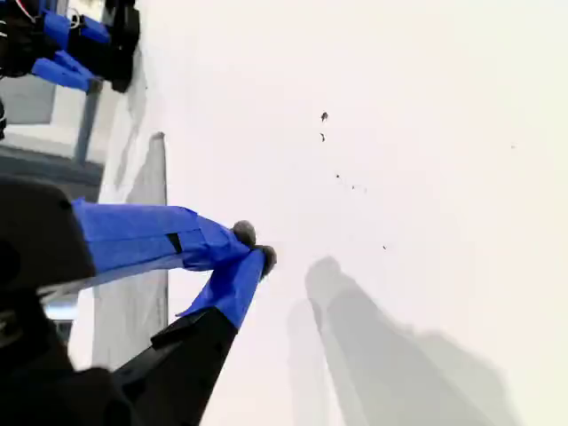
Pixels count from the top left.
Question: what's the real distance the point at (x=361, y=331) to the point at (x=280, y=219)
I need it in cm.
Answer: 6.9 centimeters.

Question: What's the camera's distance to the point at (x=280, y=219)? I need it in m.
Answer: 0.188 meters.

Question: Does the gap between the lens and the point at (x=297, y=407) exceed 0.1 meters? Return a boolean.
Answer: True

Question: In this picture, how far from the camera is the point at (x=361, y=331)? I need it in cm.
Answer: 13.8 centimeters.

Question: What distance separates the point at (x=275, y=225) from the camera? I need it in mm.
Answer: 191 millimeters.

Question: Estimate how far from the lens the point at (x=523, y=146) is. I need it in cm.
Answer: 10.3 centimeters.

